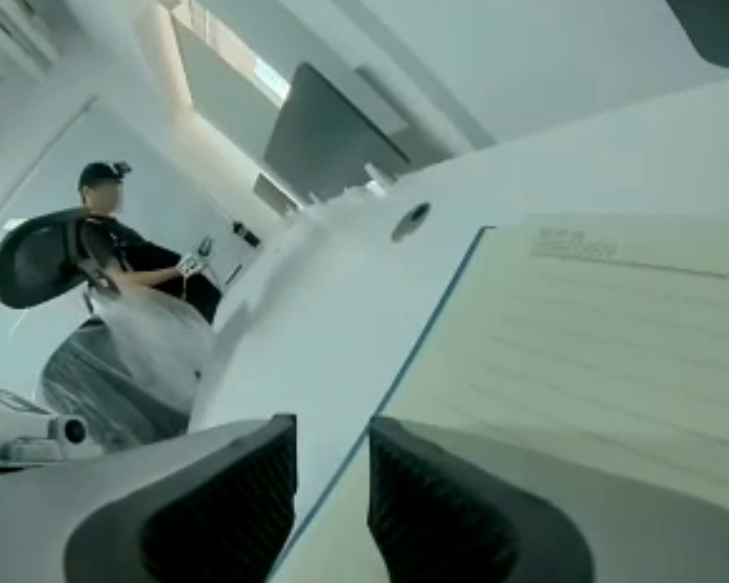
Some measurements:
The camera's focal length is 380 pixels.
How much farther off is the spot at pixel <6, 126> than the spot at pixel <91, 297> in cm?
118.1
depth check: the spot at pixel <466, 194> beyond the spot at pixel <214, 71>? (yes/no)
no
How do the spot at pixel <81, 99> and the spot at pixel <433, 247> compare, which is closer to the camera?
spot at pixel <433, 247>
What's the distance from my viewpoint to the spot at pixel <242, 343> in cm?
80.1
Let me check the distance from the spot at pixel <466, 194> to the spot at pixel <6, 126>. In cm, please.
320.6
